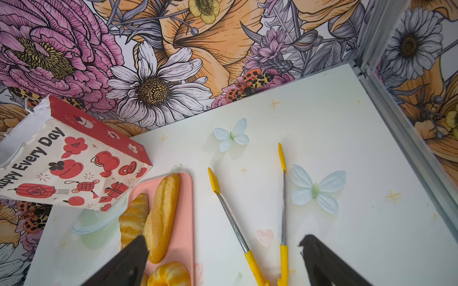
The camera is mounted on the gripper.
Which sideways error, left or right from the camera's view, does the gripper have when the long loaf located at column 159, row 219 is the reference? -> right
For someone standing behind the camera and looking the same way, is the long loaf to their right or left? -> left
